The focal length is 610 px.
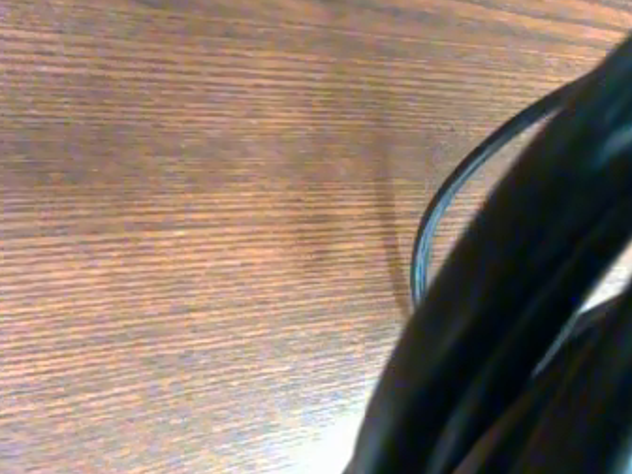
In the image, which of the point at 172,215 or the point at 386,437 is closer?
the point at 386,437

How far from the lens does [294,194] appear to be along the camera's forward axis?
0.675 ft

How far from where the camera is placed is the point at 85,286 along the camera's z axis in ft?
0.609

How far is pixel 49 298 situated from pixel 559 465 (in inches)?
6.29

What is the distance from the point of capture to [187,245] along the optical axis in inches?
7.67

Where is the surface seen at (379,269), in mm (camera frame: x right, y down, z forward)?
(23, 12, 218)

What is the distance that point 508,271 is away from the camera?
5.9 cm

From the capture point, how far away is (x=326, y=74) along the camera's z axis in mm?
208

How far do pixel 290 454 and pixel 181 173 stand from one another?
3.89 inches

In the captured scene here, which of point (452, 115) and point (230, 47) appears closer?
point (230, 47)

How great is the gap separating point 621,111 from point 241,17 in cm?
16.1

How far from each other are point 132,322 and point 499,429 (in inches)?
5.76

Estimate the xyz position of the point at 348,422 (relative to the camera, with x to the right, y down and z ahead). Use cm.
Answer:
(1.2, 6.6, 21.6)

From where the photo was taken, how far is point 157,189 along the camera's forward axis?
191 millimetres

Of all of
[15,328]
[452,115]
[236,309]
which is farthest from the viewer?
[452,115]

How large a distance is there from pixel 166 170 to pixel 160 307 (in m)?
0.041

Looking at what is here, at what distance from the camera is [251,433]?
0.204m

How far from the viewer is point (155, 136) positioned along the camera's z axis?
0.191m

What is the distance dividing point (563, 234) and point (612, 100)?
0.046 ft

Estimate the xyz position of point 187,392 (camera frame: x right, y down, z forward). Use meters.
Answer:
(-0.039, 0.048, 0.196)

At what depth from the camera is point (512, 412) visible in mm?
63

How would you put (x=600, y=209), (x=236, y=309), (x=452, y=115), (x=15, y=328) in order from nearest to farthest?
1. (x=600, y=209)
2. (x=15, y=328)
3. (x=236, y=309)
4. (x=452, y=115)
